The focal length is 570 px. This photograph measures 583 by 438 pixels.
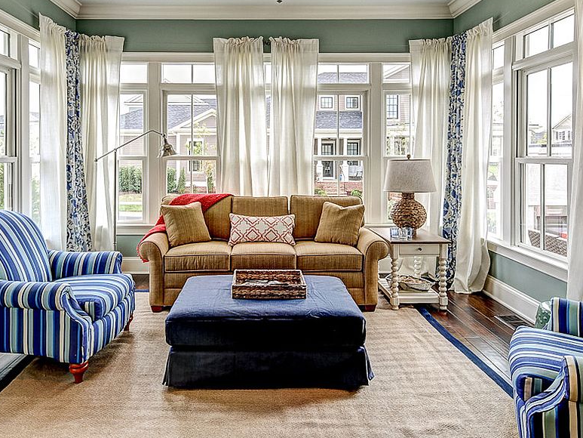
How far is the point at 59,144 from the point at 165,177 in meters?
1.17

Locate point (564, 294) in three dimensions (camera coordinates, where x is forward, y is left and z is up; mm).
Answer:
(4013, -1877, -522)

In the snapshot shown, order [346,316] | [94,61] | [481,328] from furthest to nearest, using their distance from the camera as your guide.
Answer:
[94,61] > [481,328] > [346,316]

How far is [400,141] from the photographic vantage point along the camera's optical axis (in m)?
6.04

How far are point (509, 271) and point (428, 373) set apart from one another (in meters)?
1.92

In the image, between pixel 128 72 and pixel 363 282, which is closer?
pixel 363 282

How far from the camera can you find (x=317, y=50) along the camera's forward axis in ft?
18.7

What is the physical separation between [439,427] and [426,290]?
2.41 m

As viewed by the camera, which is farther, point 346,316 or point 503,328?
point 503,328

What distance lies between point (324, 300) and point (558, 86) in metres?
2.46

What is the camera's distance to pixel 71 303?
3.02 meters

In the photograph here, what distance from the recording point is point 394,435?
2.52 m

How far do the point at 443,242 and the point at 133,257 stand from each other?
316 cm

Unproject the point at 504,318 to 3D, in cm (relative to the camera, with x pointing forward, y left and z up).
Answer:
(446, -163, -76)

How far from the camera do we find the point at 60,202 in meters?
5.04

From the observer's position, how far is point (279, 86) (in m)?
5.65

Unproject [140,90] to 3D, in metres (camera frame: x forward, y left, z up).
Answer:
(5.83, 1.55, 1.32)

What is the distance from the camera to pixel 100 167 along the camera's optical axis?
5.65 m

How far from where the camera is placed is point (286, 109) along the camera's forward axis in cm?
565

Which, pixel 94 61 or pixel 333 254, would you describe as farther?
pixel 94 61

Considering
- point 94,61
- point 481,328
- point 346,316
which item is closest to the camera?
point 346,316

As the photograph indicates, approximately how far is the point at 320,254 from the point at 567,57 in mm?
2266

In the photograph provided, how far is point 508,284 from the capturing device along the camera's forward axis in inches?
191
